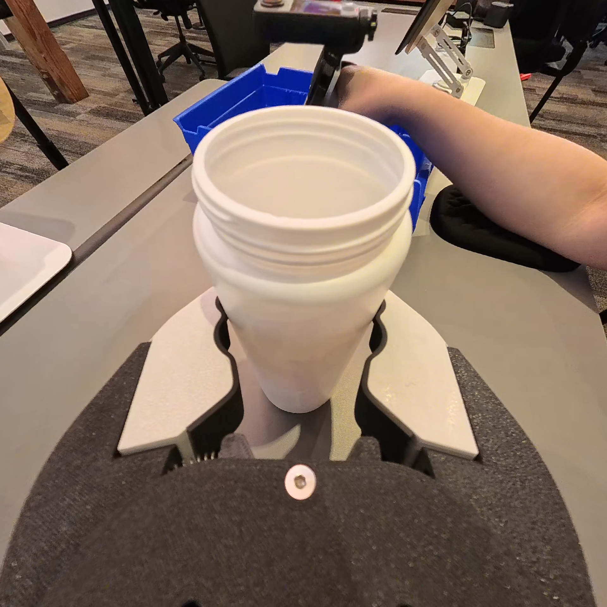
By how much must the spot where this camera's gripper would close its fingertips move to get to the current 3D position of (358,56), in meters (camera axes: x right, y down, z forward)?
(0.174, -0.767, 0.654)

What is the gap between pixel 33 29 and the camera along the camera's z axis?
69.76 inches

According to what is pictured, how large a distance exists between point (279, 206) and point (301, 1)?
0.320 m

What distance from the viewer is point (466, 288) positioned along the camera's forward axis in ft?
0.978

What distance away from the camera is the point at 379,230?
0.064m

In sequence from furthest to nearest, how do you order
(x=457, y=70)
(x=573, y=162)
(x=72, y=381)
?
1. (x=457, y=70)
2. (x=573, y=162)
3. (x=72, y=381)

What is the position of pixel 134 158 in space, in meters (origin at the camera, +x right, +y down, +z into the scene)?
(-0.286, -0.245, 0.430)

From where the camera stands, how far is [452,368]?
0.081 metres

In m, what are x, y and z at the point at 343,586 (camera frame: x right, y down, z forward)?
(0.006, 0.042, 0.038)

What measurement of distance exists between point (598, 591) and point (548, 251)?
304 mm

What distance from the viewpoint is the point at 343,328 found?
0.090 metres

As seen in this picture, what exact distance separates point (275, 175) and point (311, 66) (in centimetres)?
91.1

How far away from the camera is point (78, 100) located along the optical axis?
84.33 inches

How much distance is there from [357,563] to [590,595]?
1.49 inches

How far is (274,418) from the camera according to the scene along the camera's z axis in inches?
8.61

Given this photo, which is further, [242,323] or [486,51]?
[486,51]

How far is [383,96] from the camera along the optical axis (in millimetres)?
288

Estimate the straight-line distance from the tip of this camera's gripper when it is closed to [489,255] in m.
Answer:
0.305

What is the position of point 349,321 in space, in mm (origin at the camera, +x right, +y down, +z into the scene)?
(16, 6, 87)

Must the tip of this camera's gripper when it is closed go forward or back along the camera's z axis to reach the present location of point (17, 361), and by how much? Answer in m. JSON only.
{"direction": "forward", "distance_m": 0.094}

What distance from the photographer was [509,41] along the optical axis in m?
0.942

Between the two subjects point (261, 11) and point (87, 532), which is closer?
point (87, 532)

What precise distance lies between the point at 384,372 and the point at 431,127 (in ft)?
1.043

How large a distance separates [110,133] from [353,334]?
2.611 m

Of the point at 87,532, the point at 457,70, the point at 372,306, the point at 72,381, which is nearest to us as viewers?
the point at 87,532

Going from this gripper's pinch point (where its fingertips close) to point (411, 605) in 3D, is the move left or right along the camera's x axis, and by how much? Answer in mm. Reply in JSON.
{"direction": "right", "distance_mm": 16}

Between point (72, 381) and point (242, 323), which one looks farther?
point (72, 381)
